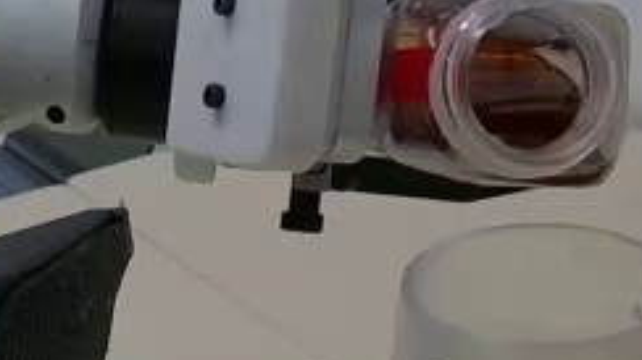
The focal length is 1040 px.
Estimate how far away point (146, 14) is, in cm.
25.6
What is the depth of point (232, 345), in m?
0.512
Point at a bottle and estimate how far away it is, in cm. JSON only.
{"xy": [501, 77], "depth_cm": 22.7}
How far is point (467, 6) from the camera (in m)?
0.229
